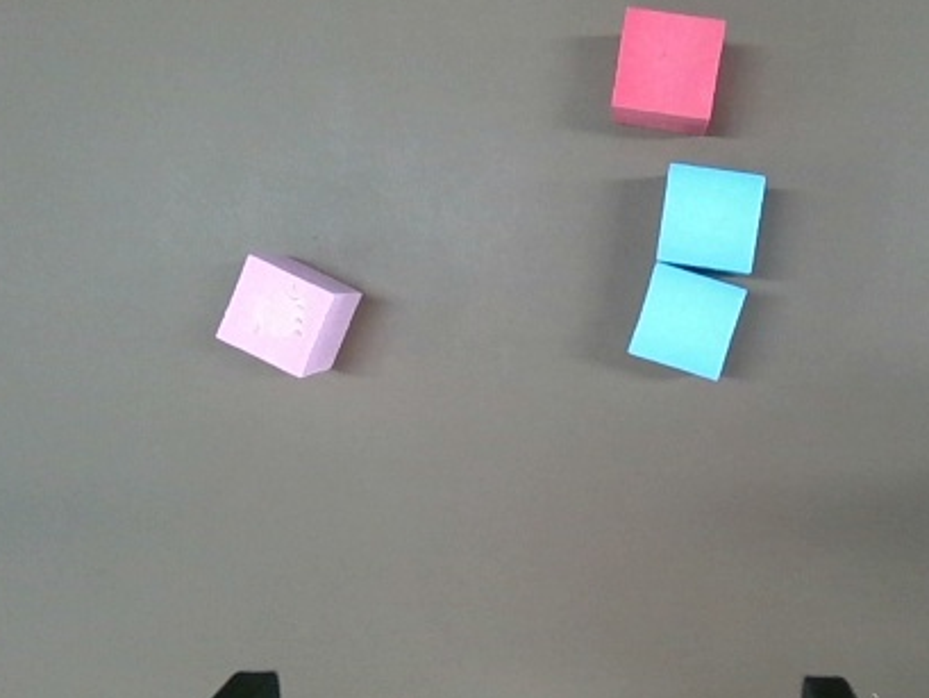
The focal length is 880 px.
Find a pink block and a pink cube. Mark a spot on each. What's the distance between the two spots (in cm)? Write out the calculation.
Pink block: pixel (287, 317), depth ≈ 56.9 cm
Pink cube: pixel (666, 78), depth ≈ 53.6 cm
Offset across the image ≈ 28.2 cm
Depth offset = 56.9 - 53.6 = 3.3 cm
Distance = sqrt(offset across the image^2 + depth offset^2) = sqrt(28.2^2 + 3.3^2) = 28.4 cm
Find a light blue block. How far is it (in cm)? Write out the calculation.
Pixel: (691, 310)
Opposite edges: (672, 368), (701, 277)
Size in the image = sqrt((701 - 672)^2 + (368 - 277)^2) = 96 px
Physical size ≈ 6.0 cm
Distance = focal length * physical size / size in the image = 880 * 6.0 / 96 = 55.0 cm
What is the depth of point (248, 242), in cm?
62.4
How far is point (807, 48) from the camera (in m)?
0.586
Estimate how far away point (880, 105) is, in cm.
58.8
